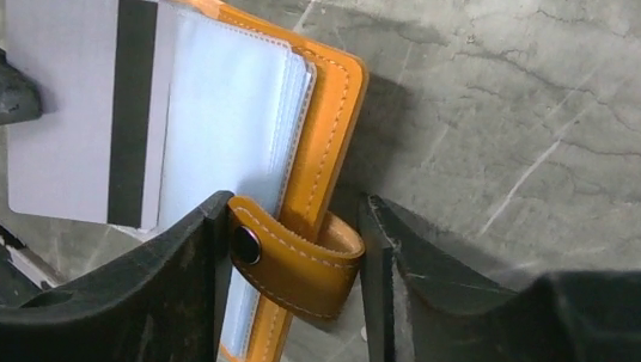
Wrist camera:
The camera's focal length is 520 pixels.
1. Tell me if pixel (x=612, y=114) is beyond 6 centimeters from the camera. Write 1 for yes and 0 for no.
1
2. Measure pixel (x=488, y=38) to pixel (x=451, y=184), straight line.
Approx. 3.9 centimeters
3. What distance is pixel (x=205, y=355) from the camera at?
Approx. 10.9 centimeters
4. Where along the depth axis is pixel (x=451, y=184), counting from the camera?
Approx. 13.9 centimeters
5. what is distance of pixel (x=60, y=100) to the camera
Approx. 17.6 centimeters
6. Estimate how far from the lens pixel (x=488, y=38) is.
Approx. 12.4 centimeters
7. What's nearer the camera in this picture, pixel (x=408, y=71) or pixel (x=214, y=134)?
Pixel (x=408, y=71)
